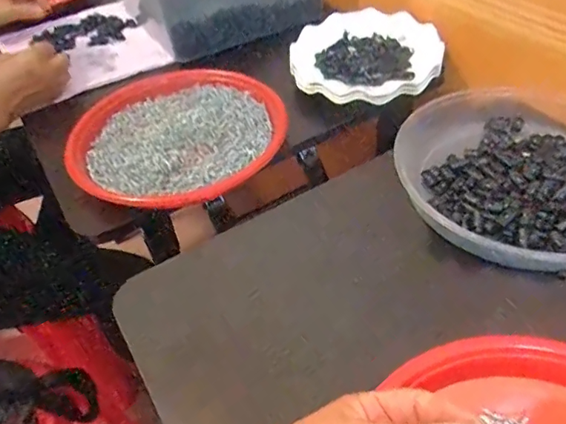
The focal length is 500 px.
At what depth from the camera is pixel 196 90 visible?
2.110ft

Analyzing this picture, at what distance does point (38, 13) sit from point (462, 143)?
792 millimetres

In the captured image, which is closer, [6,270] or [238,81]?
[238,81]

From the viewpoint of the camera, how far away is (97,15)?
0.864m

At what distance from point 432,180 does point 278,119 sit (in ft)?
0.598

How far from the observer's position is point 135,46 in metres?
0.792

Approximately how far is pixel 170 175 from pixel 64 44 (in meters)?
0.474

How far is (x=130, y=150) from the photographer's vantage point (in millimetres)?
562

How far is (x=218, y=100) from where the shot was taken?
0.622 metres

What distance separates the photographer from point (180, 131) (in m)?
0.582

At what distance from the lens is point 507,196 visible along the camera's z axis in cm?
43.6

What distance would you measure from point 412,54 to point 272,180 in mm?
242

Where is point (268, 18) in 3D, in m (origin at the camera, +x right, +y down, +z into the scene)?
(-0.021, -0.292, 0.754)

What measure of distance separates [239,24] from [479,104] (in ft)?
1.225

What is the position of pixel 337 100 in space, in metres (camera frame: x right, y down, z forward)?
(0.064, -0.131, 0.588)

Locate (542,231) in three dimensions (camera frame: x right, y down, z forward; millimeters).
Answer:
(218, 16, 419)

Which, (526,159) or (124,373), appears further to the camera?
(124,373)

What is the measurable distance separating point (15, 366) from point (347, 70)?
585 mm

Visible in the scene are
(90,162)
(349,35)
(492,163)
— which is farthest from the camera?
(349,35)

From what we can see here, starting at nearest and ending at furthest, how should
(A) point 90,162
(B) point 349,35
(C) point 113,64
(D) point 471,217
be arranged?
(D) point 471,217 < (A) point 90,162 < (B) point 349,35 < (C) point 113,64

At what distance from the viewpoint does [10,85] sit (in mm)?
644

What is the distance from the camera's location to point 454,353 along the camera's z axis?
0.343 meters

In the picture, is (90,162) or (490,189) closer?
(490,189)
